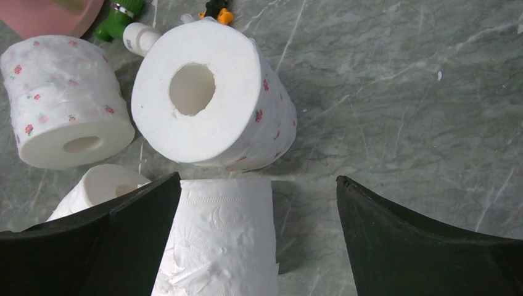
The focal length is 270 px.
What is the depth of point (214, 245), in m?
0.188
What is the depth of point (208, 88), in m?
0.216
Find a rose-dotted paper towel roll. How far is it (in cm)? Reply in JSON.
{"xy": [73, 129], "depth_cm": 27.0}
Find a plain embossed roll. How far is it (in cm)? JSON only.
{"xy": [218, 260], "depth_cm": 18.8}
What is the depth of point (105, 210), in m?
0.091
